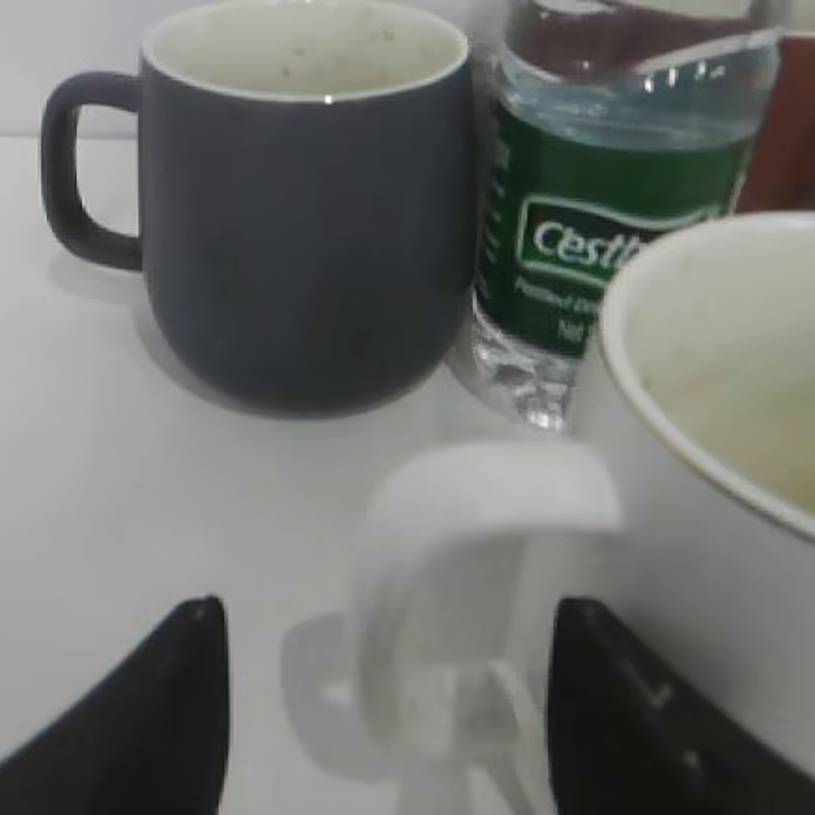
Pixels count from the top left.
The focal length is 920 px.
Needed: the hand-frame displacement taking the fingertips to the green label.
A. left by 4.3 cm / up by 4.3 cm / forward by 10.5 cm
B. right by 4.3 cm / up by 4.3 cm / forward by 10.5 cm
C. left by 4.3 cm / down by 4.3 cm / forward by 10.5 cm
D. right by 4.3 cm / down by 4.3 cm / forward by 10.5 cm

B

Report the horizontal and vertical correction that brings the gripper in line with the dark grey mug.
A. left by 1.8 cm / up by 3.3 cm
B. left by 1.8 cm / down by 3.3 cm

A

Question for the scene: gripper goes 15 cm ahead in its facing direction — is the dark grey mug still beyond it?
A. No
B. Yes

A

